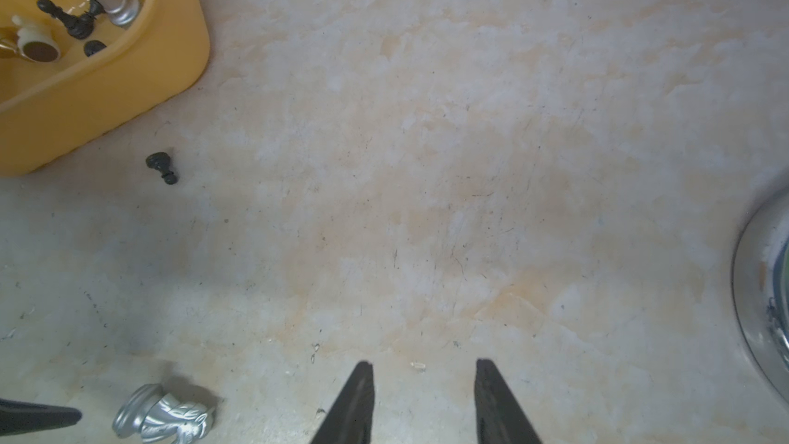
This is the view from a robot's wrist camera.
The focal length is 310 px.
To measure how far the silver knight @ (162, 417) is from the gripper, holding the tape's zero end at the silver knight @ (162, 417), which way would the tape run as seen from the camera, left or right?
right
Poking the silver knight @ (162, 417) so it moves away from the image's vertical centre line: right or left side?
right
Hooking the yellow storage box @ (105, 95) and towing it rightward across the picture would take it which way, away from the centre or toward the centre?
toward the centre
